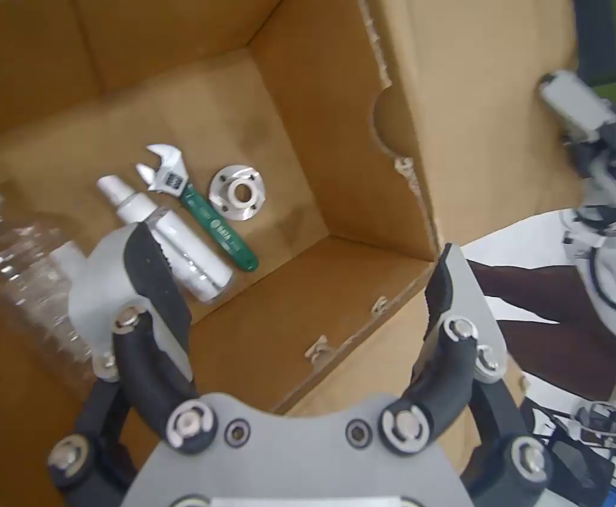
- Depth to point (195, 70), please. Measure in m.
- Looking through the camera, point (195, 70) is about 0.195 metres away.
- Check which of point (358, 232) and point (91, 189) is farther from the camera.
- For point (358, 232) versus point (91, 189), the deeper object is point (358, 232).
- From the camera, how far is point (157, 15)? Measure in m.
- Seen from the camera, point (157, 15) lies at a depth of 0.118 metres.
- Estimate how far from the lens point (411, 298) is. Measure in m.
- The camera's distance to point (411, 298) comes out to 0.197 metres.
